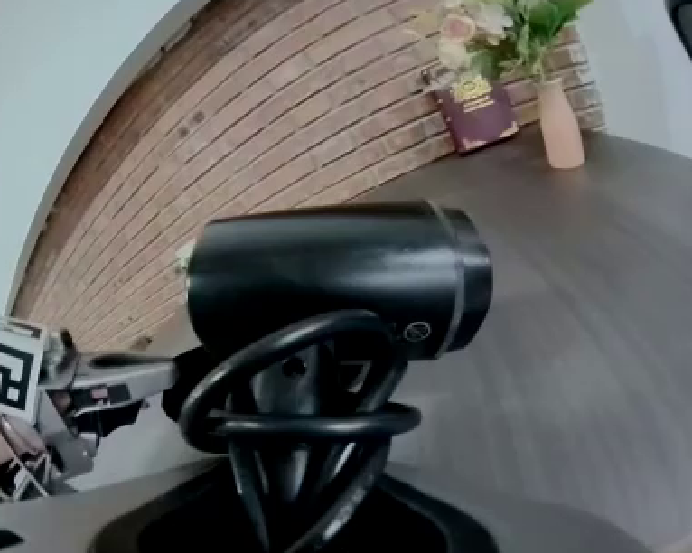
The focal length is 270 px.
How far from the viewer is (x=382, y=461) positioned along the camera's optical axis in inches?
2.79

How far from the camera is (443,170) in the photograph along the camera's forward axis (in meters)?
0.630

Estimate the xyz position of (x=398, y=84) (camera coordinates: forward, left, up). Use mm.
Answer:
(653, -147, 492)

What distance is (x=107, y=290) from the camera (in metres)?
1.036

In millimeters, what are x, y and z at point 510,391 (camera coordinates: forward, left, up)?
(158, -109, -69)

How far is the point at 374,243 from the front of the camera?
96mm

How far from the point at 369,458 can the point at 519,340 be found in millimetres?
167

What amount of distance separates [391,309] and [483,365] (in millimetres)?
131

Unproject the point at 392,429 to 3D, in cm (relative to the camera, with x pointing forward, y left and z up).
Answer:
(7.3, -1.5, -4.4)

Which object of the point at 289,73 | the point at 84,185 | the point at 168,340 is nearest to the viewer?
the point at 168,340

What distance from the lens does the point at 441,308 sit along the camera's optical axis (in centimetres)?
9.8

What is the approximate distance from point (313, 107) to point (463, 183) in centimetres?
44.4

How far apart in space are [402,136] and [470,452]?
75.2 centimetres

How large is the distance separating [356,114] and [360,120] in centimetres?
1.7

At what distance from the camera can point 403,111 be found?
0.684 meters

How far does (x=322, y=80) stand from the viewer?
0.656 meters

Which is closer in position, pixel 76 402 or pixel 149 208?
pixel 76 402

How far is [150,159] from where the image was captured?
2.469 ft

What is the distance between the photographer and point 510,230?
31.0 centimetres

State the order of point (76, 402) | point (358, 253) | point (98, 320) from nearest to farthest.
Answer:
point (358, 253) < point (76, 402) < point (98, 320)

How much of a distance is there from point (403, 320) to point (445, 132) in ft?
2.506

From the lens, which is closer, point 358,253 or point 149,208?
point 358,253
